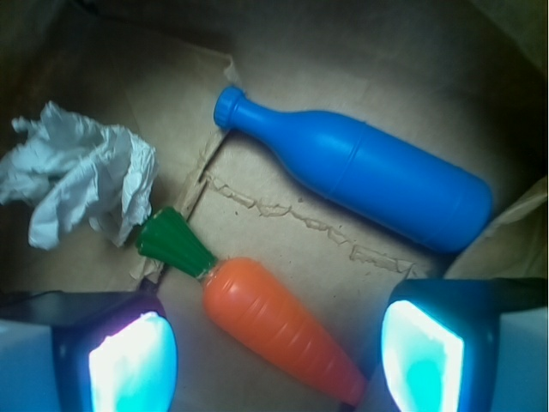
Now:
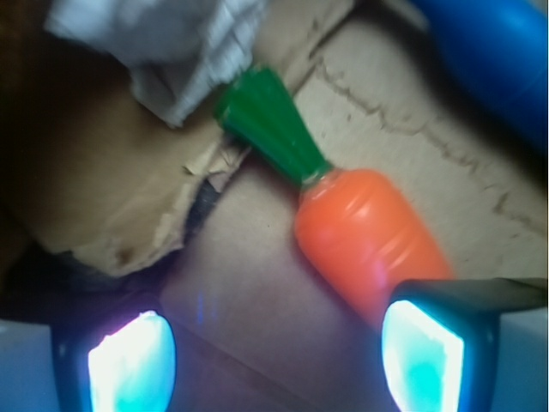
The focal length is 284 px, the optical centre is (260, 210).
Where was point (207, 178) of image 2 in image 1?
[144, 278]
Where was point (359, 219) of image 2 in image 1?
[233, 295]
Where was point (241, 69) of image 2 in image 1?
[146, 215]
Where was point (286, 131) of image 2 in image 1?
[180, 249]
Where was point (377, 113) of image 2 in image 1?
[255, 206]
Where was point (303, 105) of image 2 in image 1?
[203, 211]
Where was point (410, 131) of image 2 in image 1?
[280, 214]
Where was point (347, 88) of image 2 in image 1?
[231, 194]
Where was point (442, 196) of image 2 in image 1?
[309, 255]
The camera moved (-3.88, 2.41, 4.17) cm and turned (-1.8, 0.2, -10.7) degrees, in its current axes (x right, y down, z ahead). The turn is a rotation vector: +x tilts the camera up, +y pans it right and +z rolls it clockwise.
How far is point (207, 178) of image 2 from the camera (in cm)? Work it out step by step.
Match in image 1: (144, 278)
Lens distortion: small
With the camera's turn undone = (144, 278) rotated by (1.8, -0.2, 10.7) degrees = (134, 246)
Parallax in x = 134 - 207 = -73 px
Pixels from centre = 134 - 260 = -126 px
Depth = (focal length * move right - pixels from centre * move ahead) / parallax = (284 * (-3.88) - (-126) * 4.17) / (-73) = (-1101.92 - (-525.42)) / (-73) = -576.5 / (-73) = 7.9 cm
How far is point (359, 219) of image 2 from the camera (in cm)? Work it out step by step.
Match in image 1: (233, 295)
Lens distortion: small
With the camera's turn undone = (233, 295) rotated by (1.8, -0.2, 10.7) degrees = (218, 279)
Parallax in x = 218 - 359 = -141 px
Pixels from centre = 218 - 260 = -42 px
Depth = (focal length * move right - pixels from centre * move ahead) / parallax = (284 * (-3.88) - (-42) * 4.17) / (-141) = (-1101.92 - (-175.14)) / (-141) = -926.78 / (-141) = 6.6 cm
